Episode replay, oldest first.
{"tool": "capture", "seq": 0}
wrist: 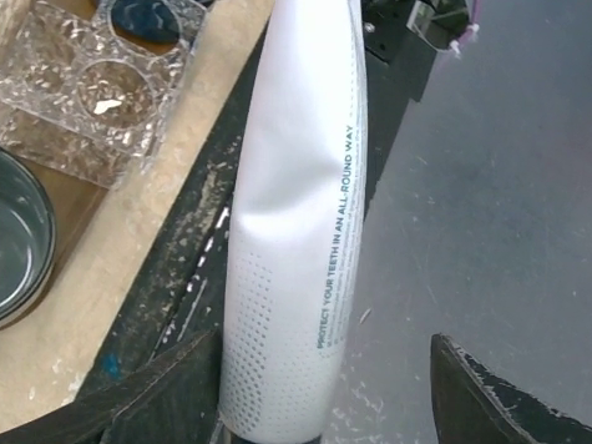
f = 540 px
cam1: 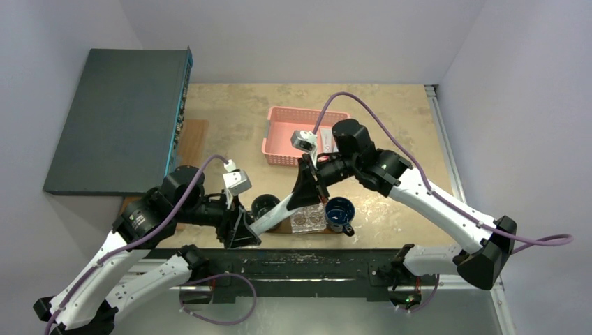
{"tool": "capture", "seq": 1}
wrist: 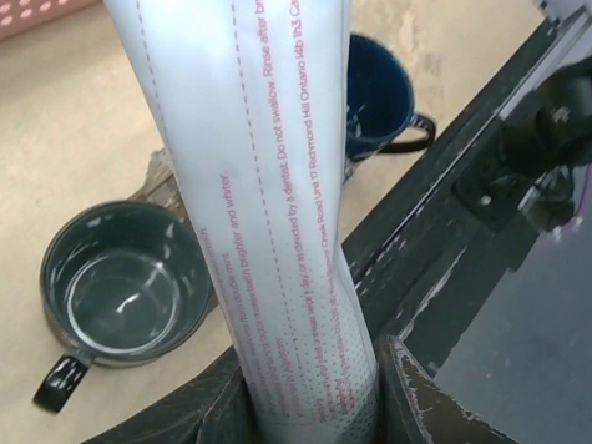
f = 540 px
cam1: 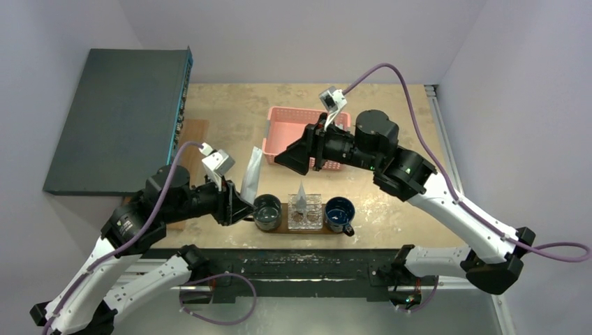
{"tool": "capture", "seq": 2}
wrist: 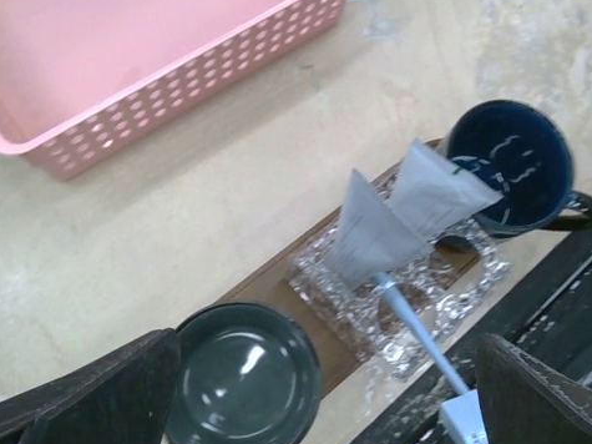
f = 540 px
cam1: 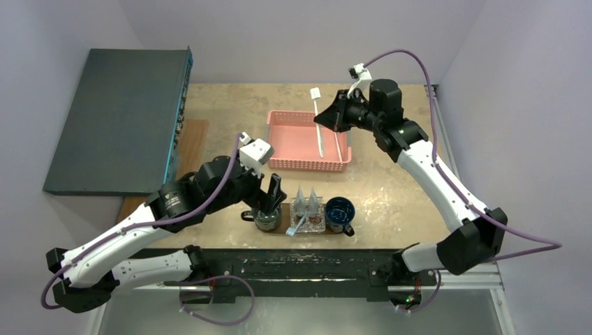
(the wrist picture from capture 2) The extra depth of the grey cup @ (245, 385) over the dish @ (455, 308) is 48 millimeters.
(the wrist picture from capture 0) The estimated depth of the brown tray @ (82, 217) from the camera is 356 millimeters.
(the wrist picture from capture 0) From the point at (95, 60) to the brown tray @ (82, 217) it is 108 millimeters.
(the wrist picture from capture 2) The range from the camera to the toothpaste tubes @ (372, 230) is 249 millimeters.
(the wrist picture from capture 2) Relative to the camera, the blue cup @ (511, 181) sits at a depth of 390 millimeters.
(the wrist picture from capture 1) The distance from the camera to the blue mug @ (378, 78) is 439 millimeters.
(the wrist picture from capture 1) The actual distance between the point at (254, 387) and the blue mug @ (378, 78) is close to 374 millimeters.
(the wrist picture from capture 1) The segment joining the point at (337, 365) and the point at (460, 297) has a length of 439 millimeters.
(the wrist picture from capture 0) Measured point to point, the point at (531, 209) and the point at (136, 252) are 396 millimeters apart.
